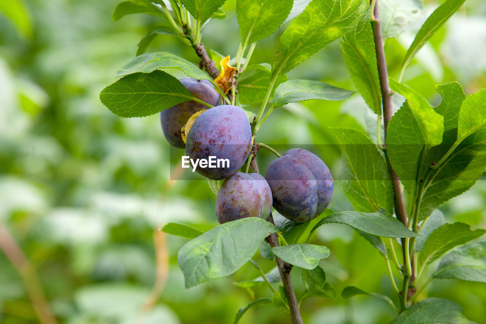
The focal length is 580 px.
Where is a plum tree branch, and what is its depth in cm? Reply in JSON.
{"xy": [280, 262], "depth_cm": 33.2}
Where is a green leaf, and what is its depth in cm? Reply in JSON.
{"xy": [370, 223], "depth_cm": 31.6}
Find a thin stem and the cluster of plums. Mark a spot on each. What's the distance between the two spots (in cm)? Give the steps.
Thin stem: at (267, 95), depth ≈ 34.2 cm
Cluster of plums: at (233, 143), depth ≈ 31.5 cm
Difference in the image plane ≈ 3.5 cm
Depth difference = 34.2 - 31.5 = 2.7 cm
Straight-line distance = sqrt(difference in the image plane^2 + depth difference^2) = sqrt(3.5^2 + 2.7^2) = 4.4 cm
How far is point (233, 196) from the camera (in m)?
0.319
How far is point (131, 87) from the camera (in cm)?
32.9
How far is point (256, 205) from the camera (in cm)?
31.8
